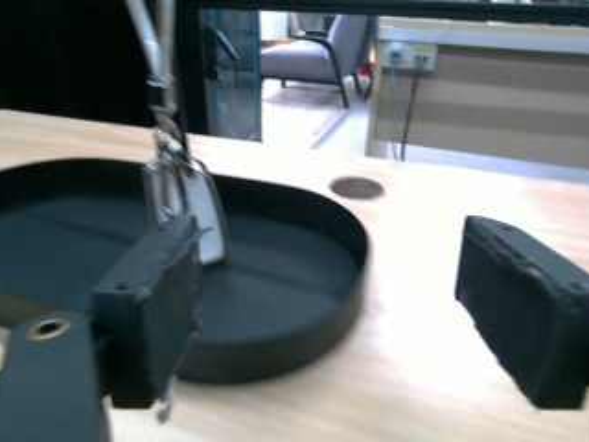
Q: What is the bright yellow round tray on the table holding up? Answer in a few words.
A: The tray is black, not yellow.
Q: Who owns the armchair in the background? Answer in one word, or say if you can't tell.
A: Unknown
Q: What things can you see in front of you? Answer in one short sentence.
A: I can see a round dark tray, a metal utensil, a wooden table with a round hole, an armchair, and a wall outlet with cables.
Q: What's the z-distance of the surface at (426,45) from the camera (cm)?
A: I'd say 128.0 cm.
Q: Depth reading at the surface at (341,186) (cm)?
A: That's 36.7 cm.
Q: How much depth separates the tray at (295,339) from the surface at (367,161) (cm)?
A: Around 25.4 cm, I think.
